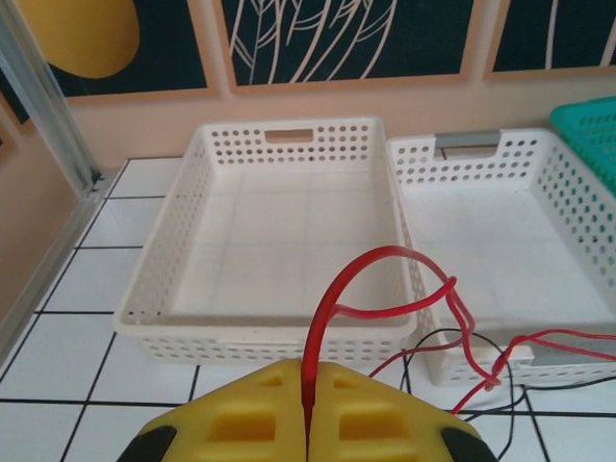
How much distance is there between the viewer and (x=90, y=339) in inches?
16.77

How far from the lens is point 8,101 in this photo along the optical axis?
20.99 inches

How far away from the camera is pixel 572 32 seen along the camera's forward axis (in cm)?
52.3

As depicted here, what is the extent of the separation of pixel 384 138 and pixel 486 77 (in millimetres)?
184

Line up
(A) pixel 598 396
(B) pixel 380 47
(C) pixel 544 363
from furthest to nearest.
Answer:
1. (B) pixel 380 47
2. (A) pixel 598 396
3. (C) pixel 544 363

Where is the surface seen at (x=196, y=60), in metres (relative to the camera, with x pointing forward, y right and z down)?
(0.555, -0.152, -0.231)

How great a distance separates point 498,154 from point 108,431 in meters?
0.523

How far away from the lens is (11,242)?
0.521 metres

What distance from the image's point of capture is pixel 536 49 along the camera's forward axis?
0.538 meters

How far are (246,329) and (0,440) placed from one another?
0.251 m

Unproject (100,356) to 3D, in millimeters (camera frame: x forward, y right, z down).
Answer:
(411, -212, 128)

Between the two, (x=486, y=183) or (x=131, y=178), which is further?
(x=131, y=178)

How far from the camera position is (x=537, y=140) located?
0.505 metres

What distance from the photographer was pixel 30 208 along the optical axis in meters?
0.559

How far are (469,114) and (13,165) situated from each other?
2.093ft

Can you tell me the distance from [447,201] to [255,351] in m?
0.322

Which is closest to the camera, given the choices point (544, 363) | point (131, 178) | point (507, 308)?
point (544, 363)

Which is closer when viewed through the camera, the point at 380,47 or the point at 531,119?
the point at 380,47

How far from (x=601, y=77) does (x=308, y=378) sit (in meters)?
0.667

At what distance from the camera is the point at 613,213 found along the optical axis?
0.407m

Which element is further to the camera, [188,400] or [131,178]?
[131,178]

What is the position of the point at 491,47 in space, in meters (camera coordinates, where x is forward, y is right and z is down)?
(0.536, 0.238, -0.238)

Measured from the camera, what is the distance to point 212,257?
49.7 centimetres
